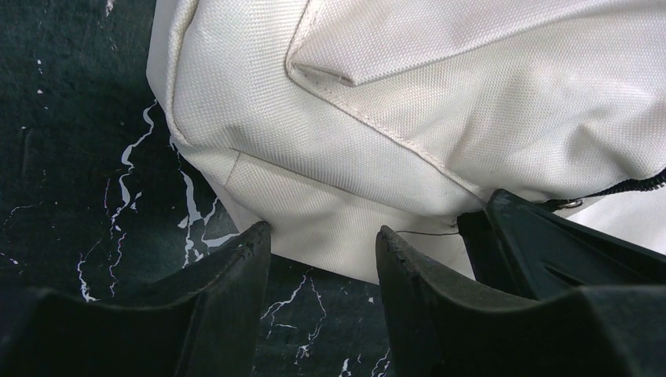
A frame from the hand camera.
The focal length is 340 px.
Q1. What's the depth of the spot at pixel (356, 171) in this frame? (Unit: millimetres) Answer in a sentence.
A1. The spot at pixel (356, 171) sits about 126 mm away.

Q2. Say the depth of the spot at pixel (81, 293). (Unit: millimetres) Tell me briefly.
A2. About 177 mm from the camera.

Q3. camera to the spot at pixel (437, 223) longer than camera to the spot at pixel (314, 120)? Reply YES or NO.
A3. YES.

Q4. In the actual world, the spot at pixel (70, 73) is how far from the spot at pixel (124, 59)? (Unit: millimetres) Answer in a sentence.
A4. I'd say 23 mm.

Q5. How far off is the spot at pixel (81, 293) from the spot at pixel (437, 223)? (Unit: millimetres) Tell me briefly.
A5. Estimated: 193 mm.

